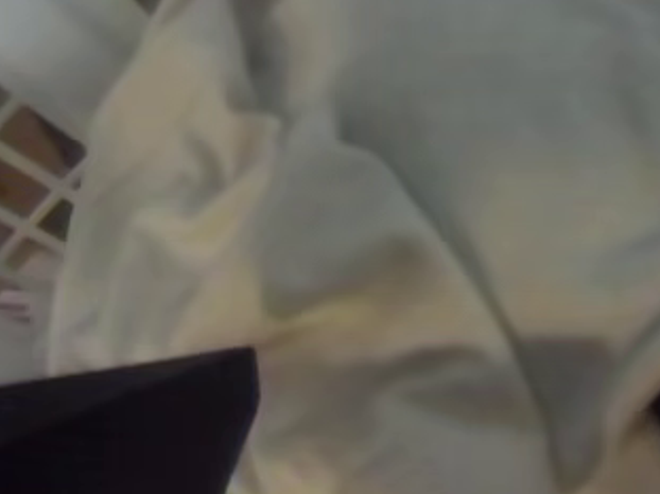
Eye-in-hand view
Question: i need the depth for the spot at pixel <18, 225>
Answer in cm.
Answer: About 25.6 centimetres

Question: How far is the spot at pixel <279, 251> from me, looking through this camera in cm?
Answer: About 13.8 centimetres

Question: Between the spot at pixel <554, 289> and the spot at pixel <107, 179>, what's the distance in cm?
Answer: About 13.6 centimetres

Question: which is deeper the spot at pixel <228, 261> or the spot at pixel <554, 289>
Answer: The spot at pixel <228, 261>

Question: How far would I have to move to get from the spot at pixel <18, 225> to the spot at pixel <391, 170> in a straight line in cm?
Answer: About 17.9 centimetres

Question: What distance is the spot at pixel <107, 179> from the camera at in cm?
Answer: About 20.4 centimetres

